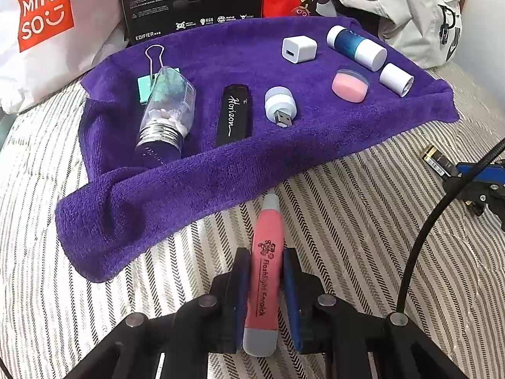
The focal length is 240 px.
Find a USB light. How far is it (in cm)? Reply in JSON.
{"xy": [279, 106], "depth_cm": 16.5}
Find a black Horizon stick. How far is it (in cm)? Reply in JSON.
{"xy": [233, 115], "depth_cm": 16.6}
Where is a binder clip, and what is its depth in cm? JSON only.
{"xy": [149, 81], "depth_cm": 18.2}
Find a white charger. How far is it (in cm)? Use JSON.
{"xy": [299, 50], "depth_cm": 21.9}
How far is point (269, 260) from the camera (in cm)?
11.4
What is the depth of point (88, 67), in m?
0.227
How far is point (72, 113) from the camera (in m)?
0.197
